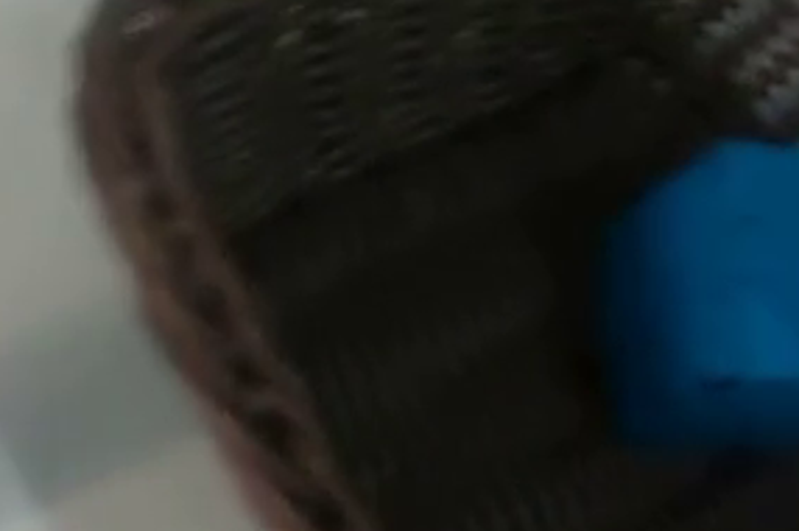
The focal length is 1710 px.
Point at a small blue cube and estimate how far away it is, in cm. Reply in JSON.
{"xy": [766, 278], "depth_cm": 32.9}
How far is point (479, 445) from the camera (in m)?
0.36
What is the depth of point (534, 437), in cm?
36.2
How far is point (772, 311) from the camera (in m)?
0.33
